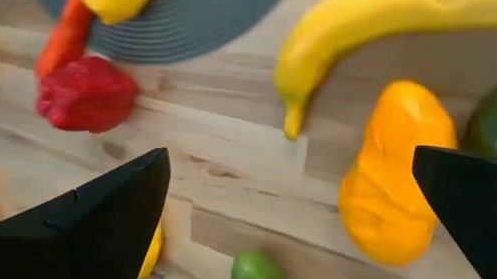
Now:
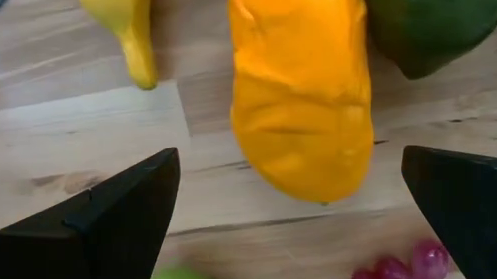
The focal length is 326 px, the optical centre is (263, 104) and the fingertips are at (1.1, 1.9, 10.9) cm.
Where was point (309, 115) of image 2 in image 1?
[393, 214]
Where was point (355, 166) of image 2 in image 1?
[409, 255]
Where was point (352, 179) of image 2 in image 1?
[405, 260]
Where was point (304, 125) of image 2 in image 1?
[388, 218]
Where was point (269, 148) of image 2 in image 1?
[359, 218]
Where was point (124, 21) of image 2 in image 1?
[296, 100]
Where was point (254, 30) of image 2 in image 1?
[379, 153]
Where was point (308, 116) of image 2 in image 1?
[392, 215]
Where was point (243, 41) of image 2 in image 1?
[370, 155]
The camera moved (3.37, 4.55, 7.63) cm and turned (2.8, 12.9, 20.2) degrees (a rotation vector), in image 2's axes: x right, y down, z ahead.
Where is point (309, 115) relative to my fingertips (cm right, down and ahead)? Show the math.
In image 1: (393, 214)
Lens distortion: small
Without the rotation = (393, 214) rotated by (-2.8, -12.9, -20.2) degrees = (346, 186)
Disparity in y = 186 − 115 = 71 px
Pixels from centre = 186 − 104 = 82 px
Depth = (focal length × move down − pixels from centre × move ahead) / disparity = (326 × 4.55 − 82 × 7.63) / 71 = (1483.3 − 625.66) / 71 = 857.64 / 71 = 12.1 cm
Right of the camera = (x − centre x) × depth / focal length = (309 − 263) × 12.1 / 326 = 1.7 cm
Down from the camera = (y − centre y) × depth / focal length = (115 − 104) × 12.1 / 326 = 0.4 cm
Offset = (right, down, depth) − fingertips = (1.7, 0.4, 12.1) − (1.1, 1.9, 10.9) = (0.6, -1.5, 1.2) cm
Would the fingertips close on that exact spot? no
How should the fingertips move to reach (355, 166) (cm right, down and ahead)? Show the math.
In image 1: (409, 255)
Lens distortion: small
Without the rotation = (409, 255) rotated by (-2.8, -12.9, -20.2) degrees = (373, 217)
Disparity in y = 217 − 166 = 51 px
Pixels from centre = 217 − 104 = 113 px
Depth = (focal length × move down − pixels from centre × move ahead) / disparity = (326 × 4.55 − 113 × 7.63) / 51 = (1483.3 − 862.19) / 51 = 621.11 / 51 = 12.2 cm
Right of the camera = (x − centre x) × depth / focal length = (355 − 263) × 12.2 / 326 = 3.4 cm
Down from the camera = (y − centre y) × depth / focal length = (166 − 104) × 12.2 / 326 = 2.3 cm
Offset = (right, down, depth) − fingertips = (3.4, 2.3, 12.2) − (1.1, 1.9, 10.9) = (2.3, 0.4, 1.3) cm
Would the fingertips close on that exact spot? maybe
